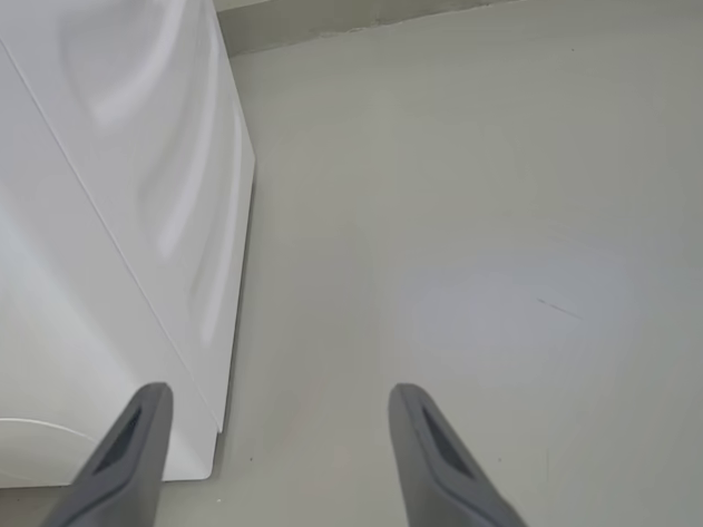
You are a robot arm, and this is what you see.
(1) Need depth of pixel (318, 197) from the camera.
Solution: 62 cm.
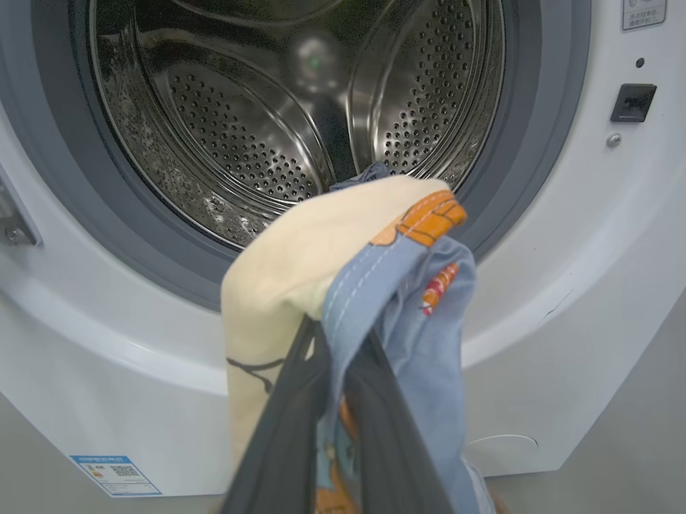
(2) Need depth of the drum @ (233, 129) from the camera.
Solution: 59 cm.
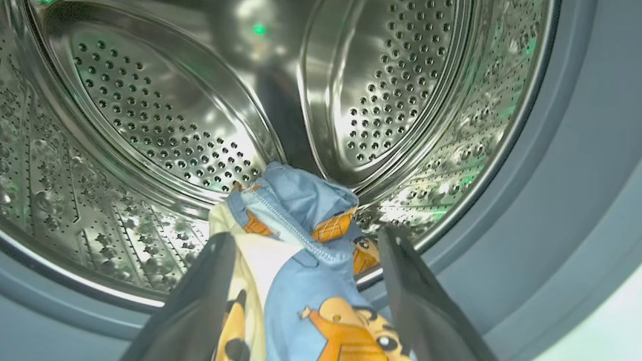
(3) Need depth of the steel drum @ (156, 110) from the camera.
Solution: 47 cm.
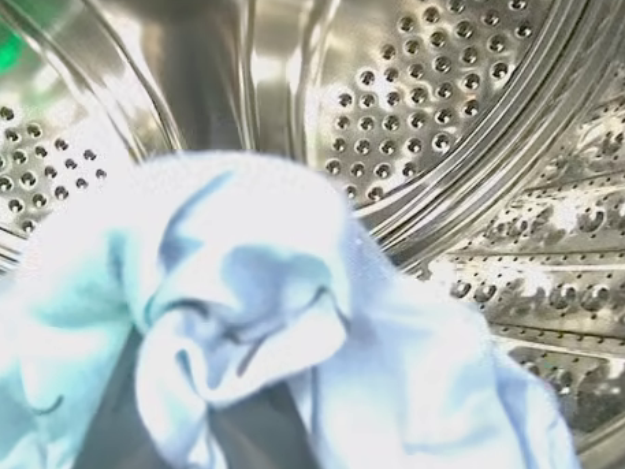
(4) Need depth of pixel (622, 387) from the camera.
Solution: 31 cm.
